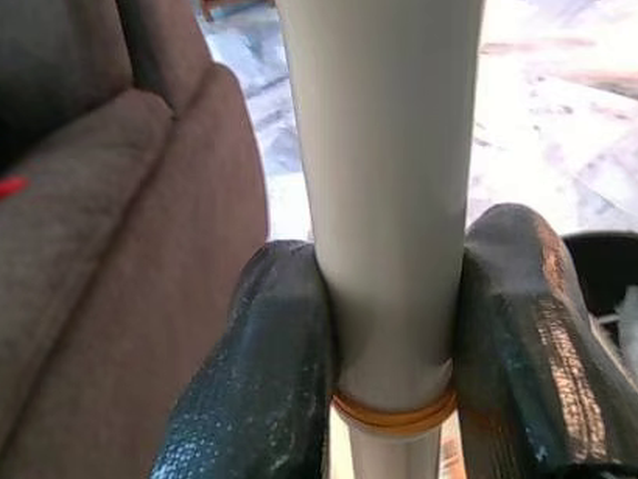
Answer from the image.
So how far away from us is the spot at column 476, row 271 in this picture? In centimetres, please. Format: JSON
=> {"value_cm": 8.5}
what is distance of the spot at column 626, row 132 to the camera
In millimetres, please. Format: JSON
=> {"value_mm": 1255}
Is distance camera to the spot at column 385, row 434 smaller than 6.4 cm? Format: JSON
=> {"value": false}
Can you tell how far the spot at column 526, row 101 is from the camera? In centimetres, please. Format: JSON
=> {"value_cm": 144.2}
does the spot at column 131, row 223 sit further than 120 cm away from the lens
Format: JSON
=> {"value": false}
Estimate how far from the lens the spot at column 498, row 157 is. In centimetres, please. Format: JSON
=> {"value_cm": 131.2}
